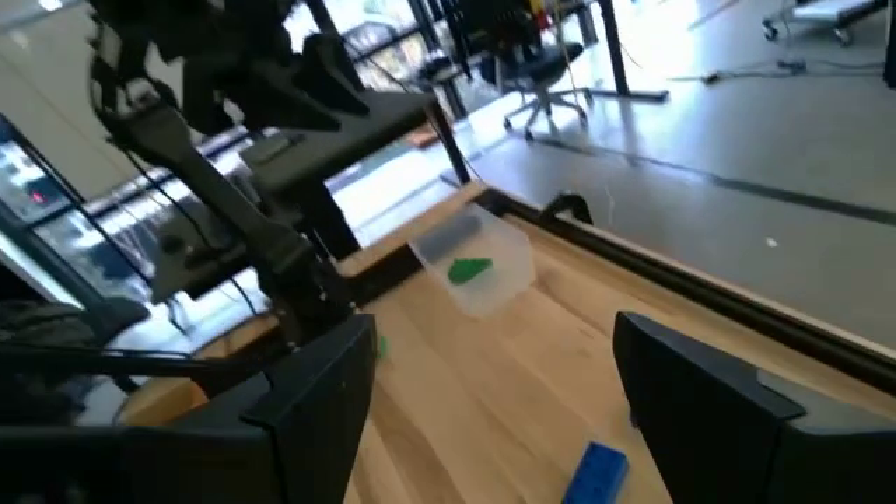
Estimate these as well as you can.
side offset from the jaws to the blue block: Right 11cm.
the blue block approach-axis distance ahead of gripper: 19cm.
